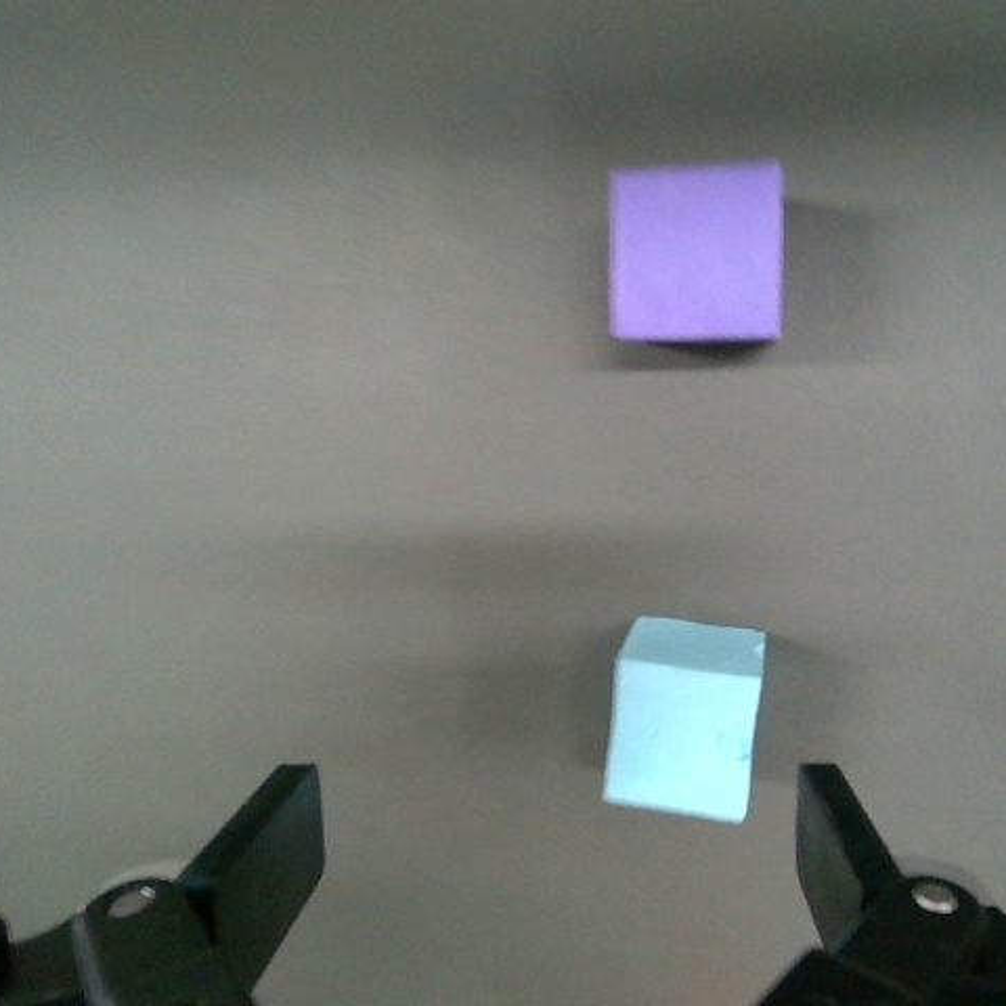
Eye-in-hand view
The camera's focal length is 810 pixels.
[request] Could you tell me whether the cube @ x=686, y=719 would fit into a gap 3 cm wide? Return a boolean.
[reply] false
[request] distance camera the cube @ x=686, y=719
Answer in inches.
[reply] 12.7 in
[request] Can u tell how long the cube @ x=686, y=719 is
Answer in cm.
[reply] 8.3 cm
